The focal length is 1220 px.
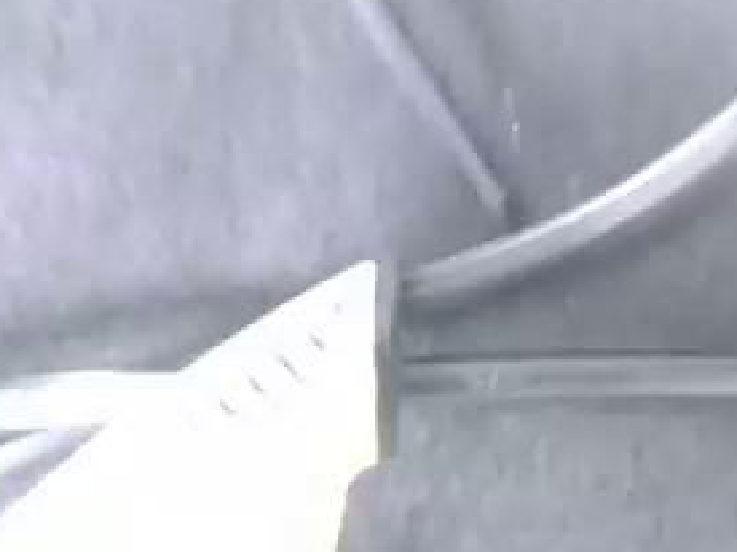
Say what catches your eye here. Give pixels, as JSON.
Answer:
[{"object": "thin cable", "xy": [692, 376]}]

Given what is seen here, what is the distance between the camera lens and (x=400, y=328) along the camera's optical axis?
0.133m

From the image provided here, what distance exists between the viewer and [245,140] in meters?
0.127

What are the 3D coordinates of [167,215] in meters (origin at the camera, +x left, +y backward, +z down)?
(0.021, -0.130, -0.006)

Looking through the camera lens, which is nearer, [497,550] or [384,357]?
[384,357]

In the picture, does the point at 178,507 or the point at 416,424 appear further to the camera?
the point at 416,424

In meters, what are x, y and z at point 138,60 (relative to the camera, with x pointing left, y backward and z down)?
(0.024, -0.124, -0.022)

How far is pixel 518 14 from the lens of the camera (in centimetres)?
12.0

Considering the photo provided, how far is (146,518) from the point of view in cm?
9.6

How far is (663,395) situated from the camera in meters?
0.135

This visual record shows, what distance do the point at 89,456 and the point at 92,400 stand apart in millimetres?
38

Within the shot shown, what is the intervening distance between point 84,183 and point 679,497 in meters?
0.074

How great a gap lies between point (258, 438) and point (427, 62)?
0.139 ft

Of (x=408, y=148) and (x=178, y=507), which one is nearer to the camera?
(x=178, y=507)

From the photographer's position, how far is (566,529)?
0.142 meters

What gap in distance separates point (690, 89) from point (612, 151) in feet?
0.033

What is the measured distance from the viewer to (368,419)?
11.7 centimetres

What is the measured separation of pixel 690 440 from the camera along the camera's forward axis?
13.7cm
